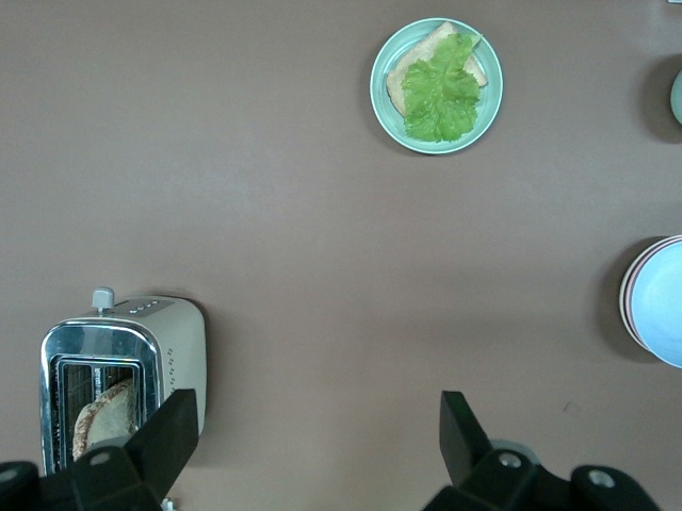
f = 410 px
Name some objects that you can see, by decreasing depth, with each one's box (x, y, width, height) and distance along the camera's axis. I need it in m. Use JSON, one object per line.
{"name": "light blue plate", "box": [631, 242, 51, 126], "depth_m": 0.649}
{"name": "light blue plate", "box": [370, 18, 133, 136], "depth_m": 0.618}
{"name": "green lettuce leaf", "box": [402, 33, 79, 109], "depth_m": 0.609}
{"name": "bread slice", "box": [387, 21, 100, 95], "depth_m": 0.607}
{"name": "silver toaster", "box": [40, 287, 167, 188], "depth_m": 0.502}
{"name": "bread slice", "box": [72, 379, 63, 81], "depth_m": 0.495}

